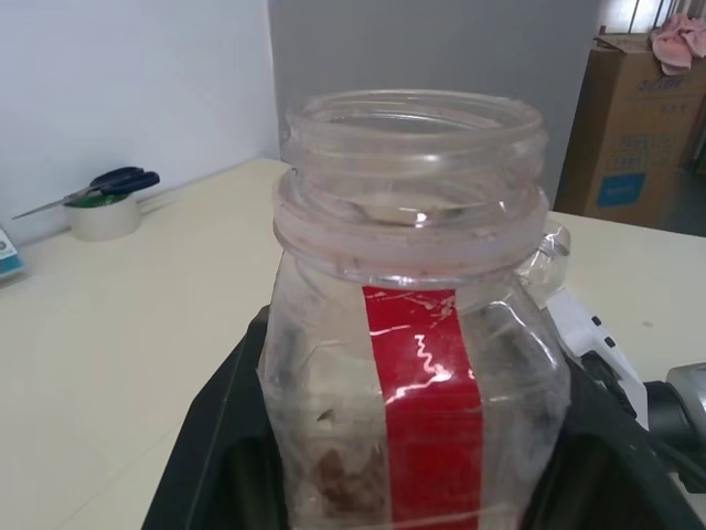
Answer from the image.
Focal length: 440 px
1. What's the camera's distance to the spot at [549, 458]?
~6.3 cm
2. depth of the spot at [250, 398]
~6.4 cm
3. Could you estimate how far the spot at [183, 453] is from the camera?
~5.9 cm
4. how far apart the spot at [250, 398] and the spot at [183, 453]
~1.1 cm
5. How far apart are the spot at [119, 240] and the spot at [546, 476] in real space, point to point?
~58.4 cm
